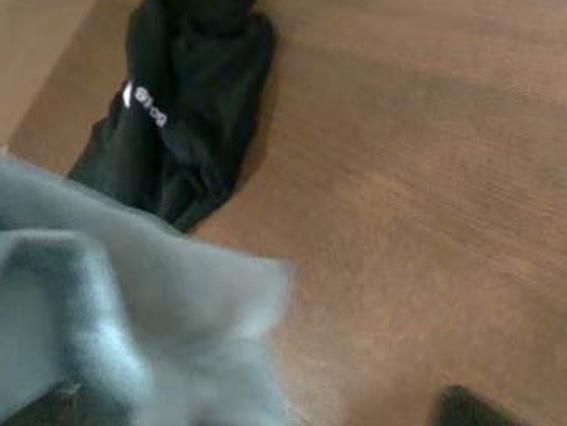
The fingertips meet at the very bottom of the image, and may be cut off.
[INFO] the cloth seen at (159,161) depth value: 0.46 m
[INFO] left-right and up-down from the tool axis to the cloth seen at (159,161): left 0.09 m, down 0.07 m
